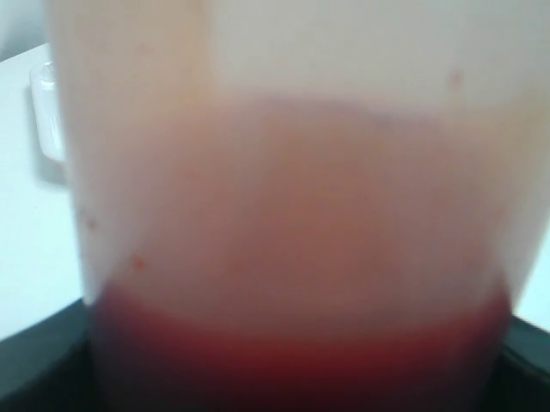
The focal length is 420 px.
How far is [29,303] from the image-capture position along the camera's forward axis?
0.163m

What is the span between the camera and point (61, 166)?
242 millimetres

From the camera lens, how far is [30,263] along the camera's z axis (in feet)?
0.592

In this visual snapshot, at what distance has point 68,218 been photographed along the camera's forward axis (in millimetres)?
203

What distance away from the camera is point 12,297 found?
0.165 meters

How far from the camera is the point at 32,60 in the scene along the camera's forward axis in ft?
1.294

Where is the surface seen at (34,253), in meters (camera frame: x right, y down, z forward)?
(-0.103, 0.029, 0.185)

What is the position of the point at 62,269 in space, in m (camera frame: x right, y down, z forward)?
(-0.087, 0.034, 0.176)

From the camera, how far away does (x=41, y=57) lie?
0.399 metres

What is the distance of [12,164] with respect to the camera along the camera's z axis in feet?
0.808

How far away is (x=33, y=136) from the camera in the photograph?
0.273 metres
